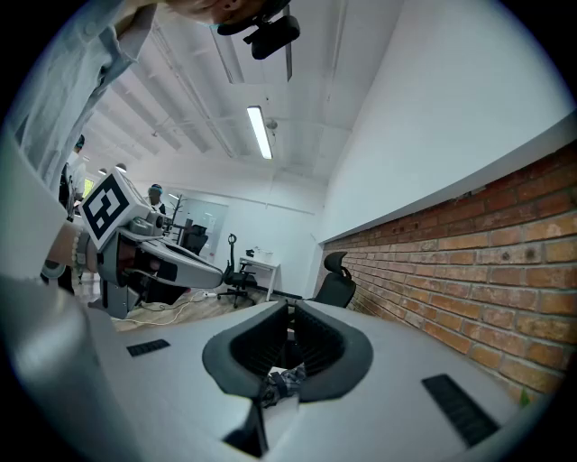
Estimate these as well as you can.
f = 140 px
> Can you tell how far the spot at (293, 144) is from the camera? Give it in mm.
2746 millimetres or so.
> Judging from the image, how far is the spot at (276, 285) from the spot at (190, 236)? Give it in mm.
2227 millimetres or so.
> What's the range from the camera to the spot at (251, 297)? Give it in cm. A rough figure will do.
275 centimetres, roughly.
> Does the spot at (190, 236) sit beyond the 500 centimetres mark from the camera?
no
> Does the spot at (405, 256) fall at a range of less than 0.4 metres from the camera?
no
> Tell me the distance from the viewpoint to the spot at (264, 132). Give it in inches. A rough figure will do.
81 inches, roughly.
